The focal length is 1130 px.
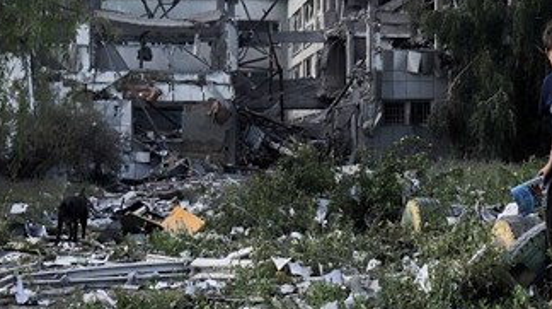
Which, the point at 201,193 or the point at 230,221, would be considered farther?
the point at 201,193

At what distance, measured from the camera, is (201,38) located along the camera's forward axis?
36.3 meters

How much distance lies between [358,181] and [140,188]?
11.9 meters

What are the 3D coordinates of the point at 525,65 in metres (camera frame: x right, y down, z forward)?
(7.35, -2.60, 32.86)

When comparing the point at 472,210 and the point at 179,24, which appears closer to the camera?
the point at 472,210

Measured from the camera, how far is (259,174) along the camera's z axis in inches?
571

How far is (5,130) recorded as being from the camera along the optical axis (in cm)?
2263

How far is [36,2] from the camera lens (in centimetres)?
1855

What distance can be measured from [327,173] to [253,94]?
23.7 meters

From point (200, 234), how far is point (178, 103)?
912 inches

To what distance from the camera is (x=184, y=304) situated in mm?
7451

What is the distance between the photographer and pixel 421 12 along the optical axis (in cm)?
3503

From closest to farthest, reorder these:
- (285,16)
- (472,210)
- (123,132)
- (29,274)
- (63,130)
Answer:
(29,274) < (472,210) < (63,130) < (123,132) < (285,16)

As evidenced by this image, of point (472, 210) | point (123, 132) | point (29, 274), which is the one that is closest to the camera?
point (29, 274)

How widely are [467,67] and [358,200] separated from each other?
21.8 meters

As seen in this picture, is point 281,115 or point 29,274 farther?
point 281,115

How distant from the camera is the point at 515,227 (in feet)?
28.0

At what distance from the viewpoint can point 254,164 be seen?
34.6 meters

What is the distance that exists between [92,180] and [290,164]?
13.4m

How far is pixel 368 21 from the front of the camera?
35.7m

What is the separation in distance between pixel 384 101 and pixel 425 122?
149 cm

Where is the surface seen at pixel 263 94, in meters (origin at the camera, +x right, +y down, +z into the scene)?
(-0.41, -1.95, 37.21)

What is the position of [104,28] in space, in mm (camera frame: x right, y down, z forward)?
(-3264, -2422, 21984)
